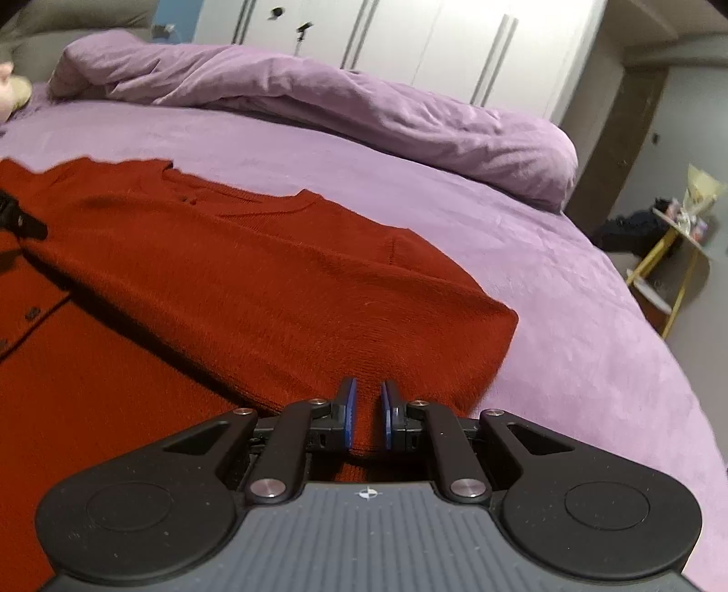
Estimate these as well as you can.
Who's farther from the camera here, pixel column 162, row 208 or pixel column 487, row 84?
pixel column 487, row 84

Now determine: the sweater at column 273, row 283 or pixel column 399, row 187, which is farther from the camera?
pixel column 399, row 187

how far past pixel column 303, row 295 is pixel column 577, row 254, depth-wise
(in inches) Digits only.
10.6

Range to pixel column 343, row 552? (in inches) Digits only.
1.6

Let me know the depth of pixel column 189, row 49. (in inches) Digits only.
25.3

